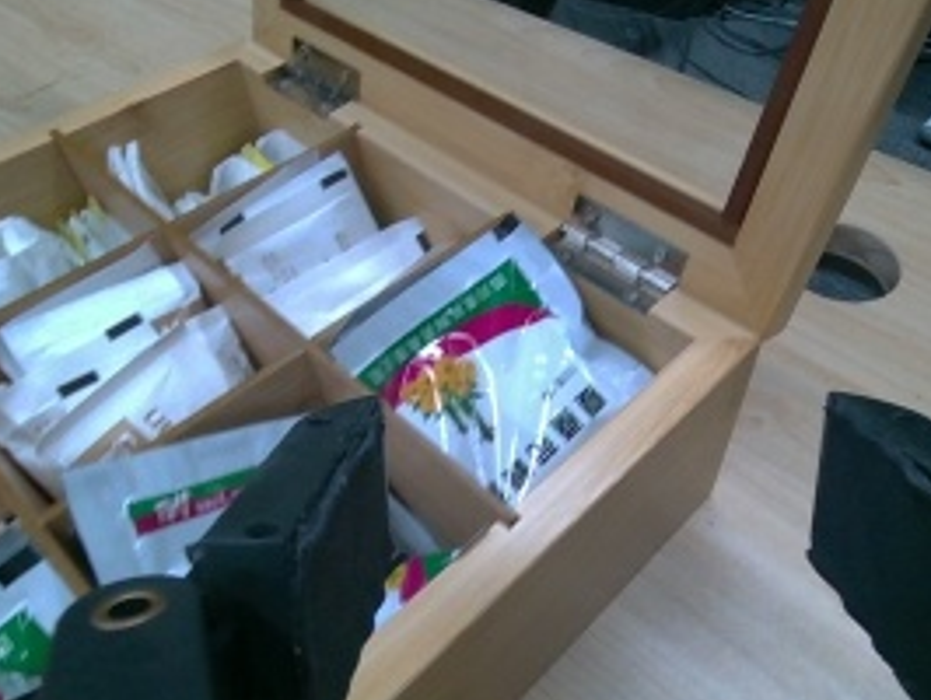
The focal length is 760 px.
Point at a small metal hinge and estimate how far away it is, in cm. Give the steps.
Pixel: (603, 243)
Edge pixels: (601, 284), (635, 227)
Apparent span = sqrt((635 - 601)^2 + (284 - 227)^2) = 66 px
Physical span: about 1.8 cm
Depth = focal length * physical span / apparent span = 760 * 1.8 / 66 = 20.7 cm
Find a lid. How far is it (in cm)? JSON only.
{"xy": [649, 120], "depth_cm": 38.3}
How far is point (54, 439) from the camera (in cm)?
18.8
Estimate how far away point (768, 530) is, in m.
0.240
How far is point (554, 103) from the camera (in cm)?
39.4
